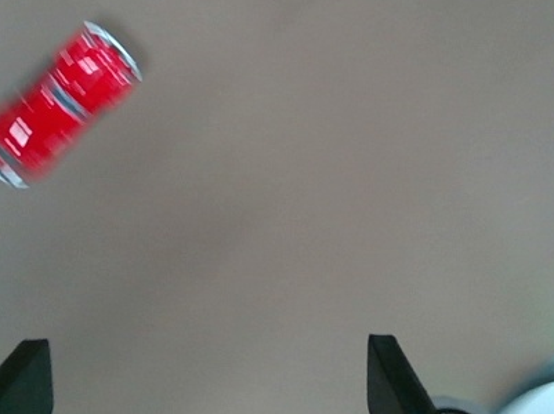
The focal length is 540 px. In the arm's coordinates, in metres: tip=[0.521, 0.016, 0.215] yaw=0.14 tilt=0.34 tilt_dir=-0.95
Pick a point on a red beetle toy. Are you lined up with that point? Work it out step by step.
Red beetle toy: at (22, 140)
Spot straight below the gripper: (177, 118)
Offset right in the picture ≈ -0.096 m
Offset up in the picture ≈ 0.000 m
Picture right, in the arm's axes = (cos(yaw), sin(yaw)) = (cos(0.14), sin(0.14)) = (0.990, 0.140)
Picture up, in the arm's axes = (-sin(yaw), cos(yaw)) = (-0.140, 0.990)
Move = offset right · picture right + offset up · picture up = -0.096 · (0.990, 0.140) + 0.000 · (-0.140, 0.990) = (-0.095, -0.013) m
Target = tip + move = (0.521, 0.016) + (-0.095, -0.013) = (0.426, 0.003) m
Length of the move = √((-0.095)² + (-0.013)²) = 0.096 m
Lined up (within 0.02 m)? 0.096 ≥ 0.02, so no
